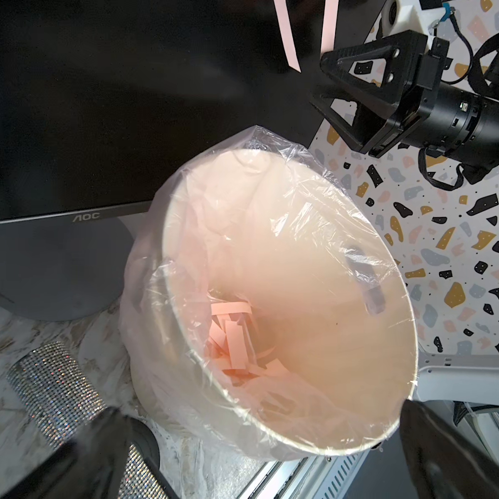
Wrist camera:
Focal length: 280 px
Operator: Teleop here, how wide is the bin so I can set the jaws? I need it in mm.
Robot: 267 millimetres
